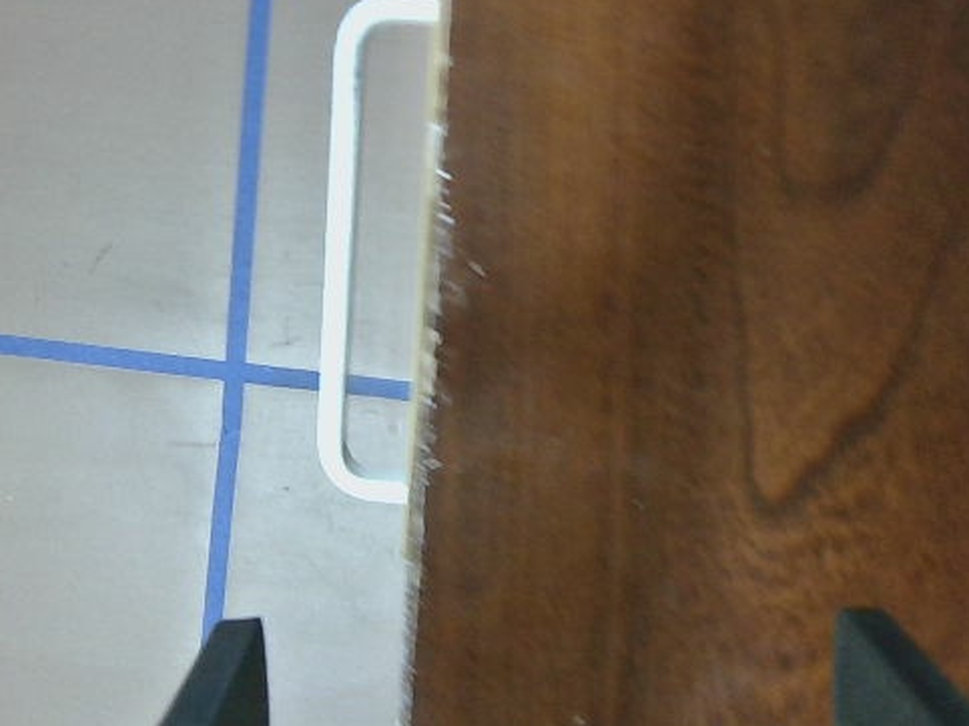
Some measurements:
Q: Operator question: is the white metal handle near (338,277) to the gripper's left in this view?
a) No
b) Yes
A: b
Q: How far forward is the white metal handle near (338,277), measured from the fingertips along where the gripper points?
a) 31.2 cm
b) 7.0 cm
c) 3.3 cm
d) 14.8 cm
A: a
